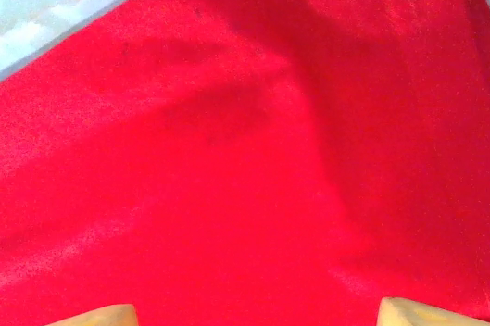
Operator: How big is the gap between the gripper tips and the red shirt at [231, 187]?
[A] 0.193 metres [B] 0.103 metres [C] 0.055 metres [D] 0.362 metres
Robot: [C]
